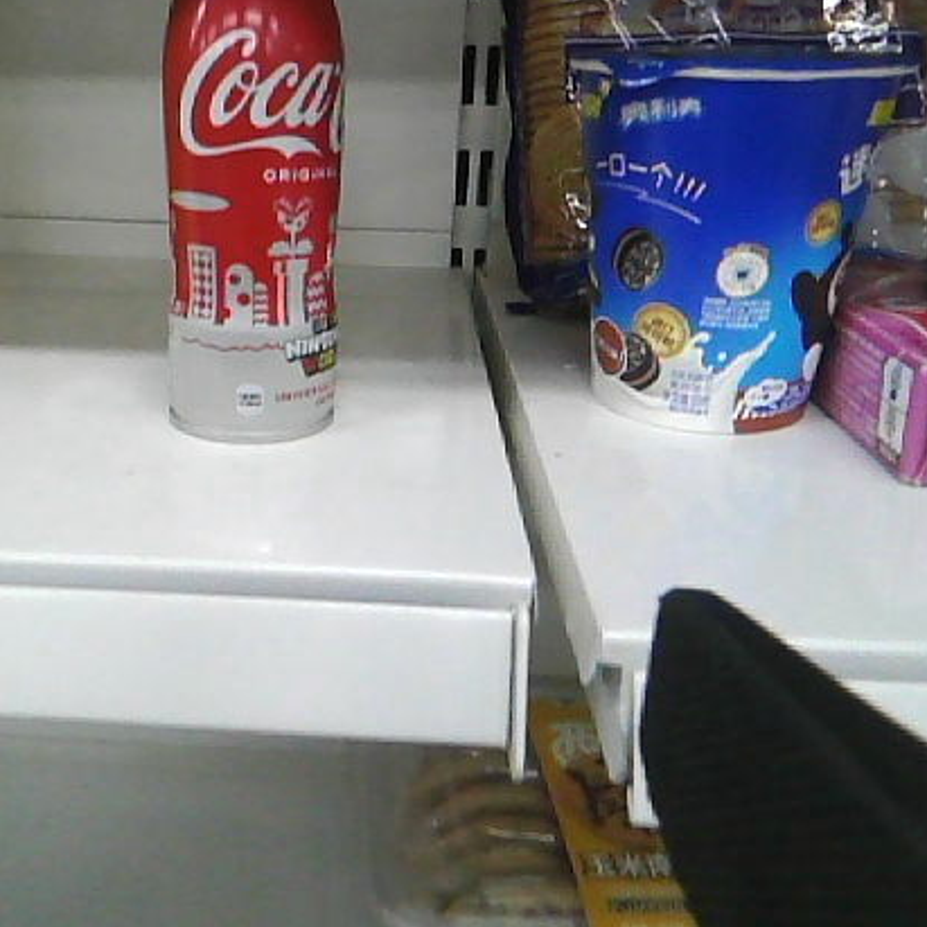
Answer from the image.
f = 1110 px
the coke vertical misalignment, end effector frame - 2.0 inches up
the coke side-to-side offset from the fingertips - 0.5 inches left
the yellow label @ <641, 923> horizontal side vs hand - right
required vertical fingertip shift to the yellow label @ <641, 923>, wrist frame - 10.7 inches down
